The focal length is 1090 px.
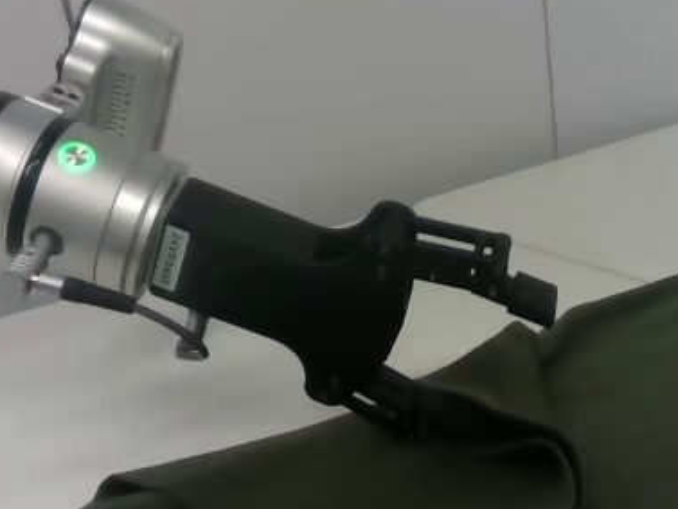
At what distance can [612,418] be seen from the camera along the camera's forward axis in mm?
472

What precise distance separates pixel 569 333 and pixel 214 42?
1.296ft

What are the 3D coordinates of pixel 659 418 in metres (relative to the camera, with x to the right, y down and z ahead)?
(0.140, 0.072, 0.466)

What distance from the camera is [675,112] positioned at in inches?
40.05

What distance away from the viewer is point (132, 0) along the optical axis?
0.797 meters

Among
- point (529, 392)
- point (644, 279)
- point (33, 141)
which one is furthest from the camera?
point (644, 279)

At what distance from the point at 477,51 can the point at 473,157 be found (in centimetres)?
8.8

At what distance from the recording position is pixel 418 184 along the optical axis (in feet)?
3.027

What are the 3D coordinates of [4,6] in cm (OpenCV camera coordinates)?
(-22.1, -16.4, 76.5)

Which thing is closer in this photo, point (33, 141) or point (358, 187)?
point (33, 141)

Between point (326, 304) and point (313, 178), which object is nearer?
point (326, 304)

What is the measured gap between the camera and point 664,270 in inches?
25.25

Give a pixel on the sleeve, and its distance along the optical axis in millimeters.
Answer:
(452, 506), 423 millimeters

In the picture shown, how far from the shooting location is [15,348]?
68.5cm

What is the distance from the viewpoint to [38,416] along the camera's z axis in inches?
22.75

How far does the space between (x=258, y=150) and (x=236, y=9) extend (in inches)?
4.11

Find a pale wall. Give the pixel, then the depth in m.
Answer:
(378, 18), 0.873 m

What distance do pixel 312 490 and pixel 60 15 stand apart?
457mm

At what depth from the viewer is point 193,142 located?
2.745 feet
